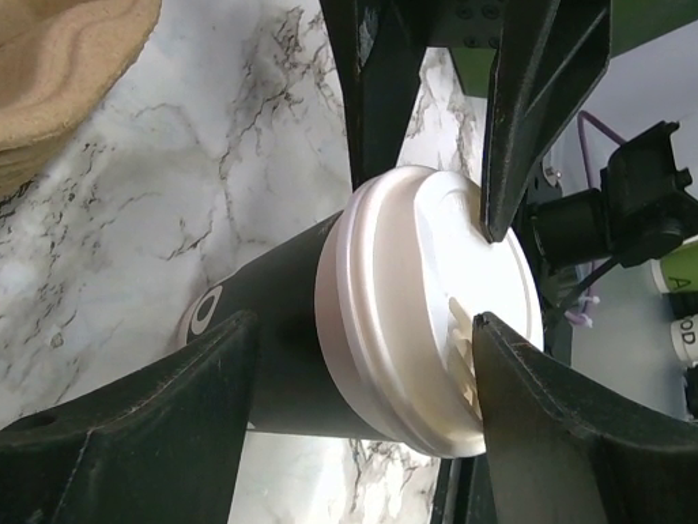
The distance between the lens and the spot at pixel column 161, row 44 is 24.0 centimeters.
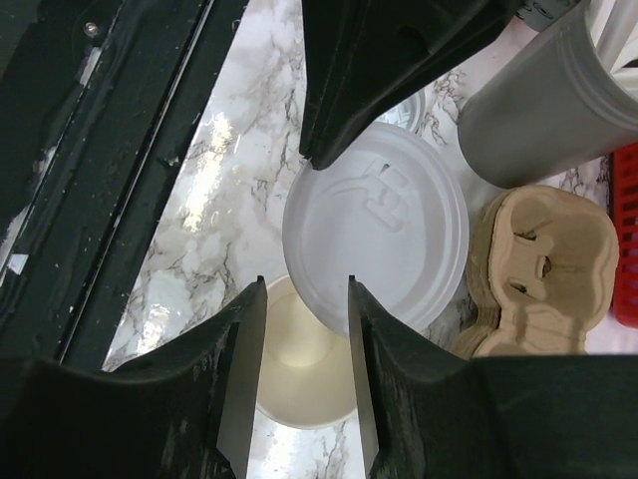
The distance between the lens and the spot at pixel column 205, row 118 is 34.2 centimeters.
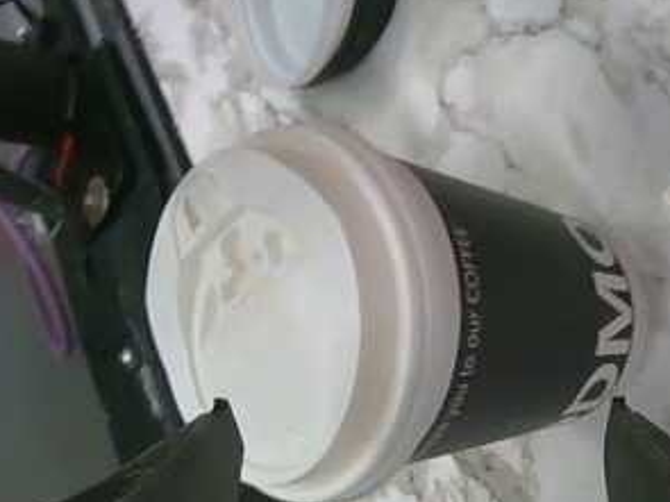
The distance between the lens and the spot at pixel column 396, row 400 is 18.4 centimeters.
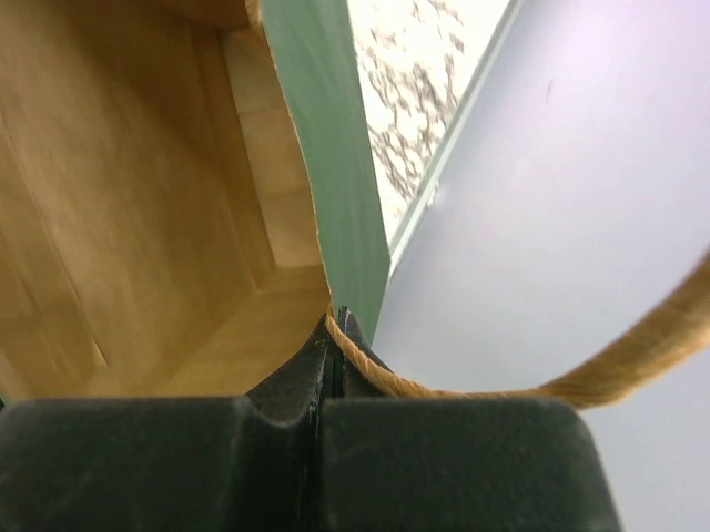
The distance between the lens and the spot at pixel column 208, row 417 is 3.4 centimeters.
